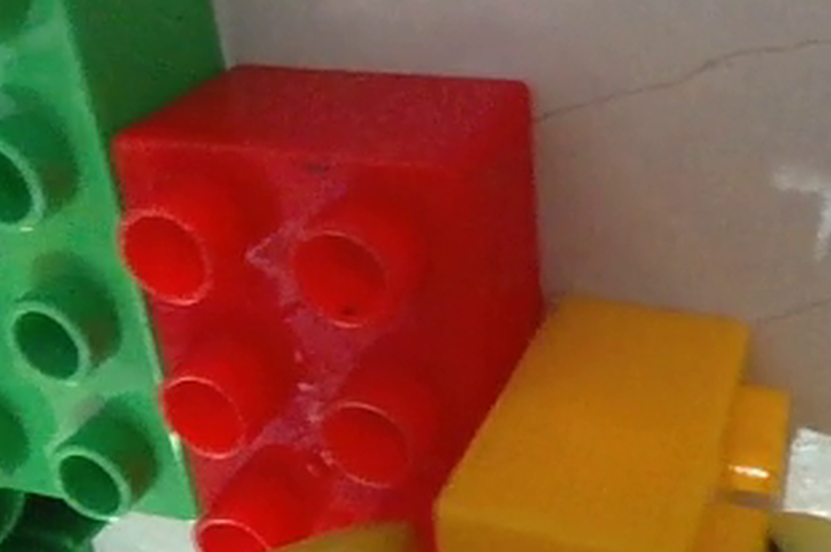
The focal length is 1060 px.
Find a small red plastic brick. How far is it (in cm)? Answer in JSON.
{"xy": [328, 234], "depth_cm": 8.2}
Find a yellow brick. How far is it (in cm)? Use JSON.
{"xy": [591, 542], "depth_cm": 7.6}
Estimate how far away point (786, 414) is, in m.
0.10
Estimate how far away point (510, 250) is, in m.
0.10
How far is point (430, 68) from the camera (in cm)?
9.8
